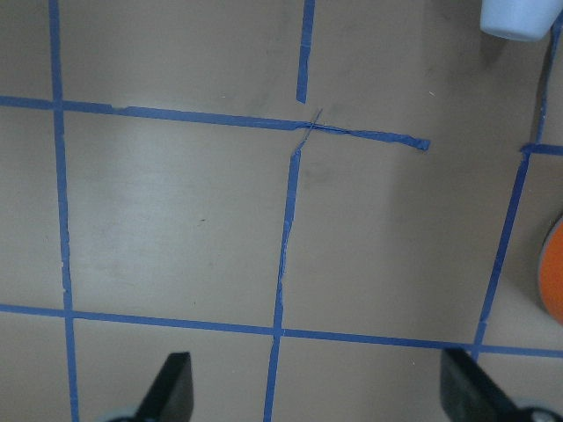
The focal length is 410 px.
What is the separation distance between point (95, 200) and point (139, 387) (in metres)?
0.238

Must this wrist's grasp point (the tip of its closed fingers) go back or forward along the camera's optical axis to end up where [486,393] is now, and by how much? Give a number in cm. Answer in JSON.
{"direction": "back", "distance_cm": 4.7}

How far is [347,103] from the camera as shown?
0.410 metres

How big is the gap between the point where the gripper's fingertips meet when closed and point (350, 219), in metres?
0.292

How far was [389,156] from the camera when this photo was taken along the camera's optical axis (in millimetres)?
424

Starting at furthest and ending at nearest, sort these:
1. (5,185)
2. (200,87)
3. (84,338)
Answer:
1. (84,338)
2. (5,185)
3. (200,87)

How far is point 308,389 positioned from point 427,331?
16.0 centimetres

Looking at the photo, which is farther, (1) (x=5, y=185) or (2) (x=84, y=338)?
(2) (x=84, y=338)

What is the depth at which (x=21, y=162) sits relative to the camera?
42.9 centimetres

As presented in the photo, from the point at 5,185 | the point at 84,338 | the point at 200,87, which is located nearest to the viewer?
the point at 200,87

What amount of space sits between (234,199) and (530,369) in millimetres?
408

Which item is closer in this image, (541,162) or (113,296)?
(541,162)

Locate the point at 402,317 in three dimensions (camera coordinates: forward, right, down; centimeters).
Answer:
(47.3, 13.8, 12.2)

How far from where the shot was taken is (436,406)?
50.4 cm

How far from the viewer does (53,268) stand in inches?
18.11

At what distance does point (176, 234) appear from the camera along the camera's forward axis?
448mm

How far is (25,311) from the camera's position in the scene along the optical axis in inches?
18.71

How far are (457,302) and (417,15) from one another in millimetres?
311

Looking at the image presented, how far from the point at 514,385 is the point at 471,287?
0.148 meters

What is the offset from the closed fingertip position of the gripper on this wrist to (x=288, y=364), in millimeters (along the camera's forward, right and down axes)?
(329, -6, 125)

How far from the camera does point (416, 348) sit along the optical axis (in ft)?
1.584

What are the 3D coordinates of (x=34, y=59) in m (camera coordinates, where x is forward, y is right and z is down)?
(0.402, -0.246, -0.152)

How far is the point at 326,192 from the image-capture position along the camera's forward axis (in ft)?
1.425

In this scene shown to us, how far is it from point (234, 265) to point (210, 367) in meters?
0.135

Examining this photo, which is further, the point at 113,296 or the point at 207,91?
the point at 113,296

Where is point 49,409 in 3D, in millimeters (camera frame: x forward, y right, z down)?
(511, -293, 248)

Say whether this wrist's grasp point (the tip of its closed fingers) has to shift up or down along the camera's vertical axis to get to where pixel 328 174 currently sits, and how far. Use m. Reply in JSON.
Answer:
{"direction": "up", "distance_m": 0.098}
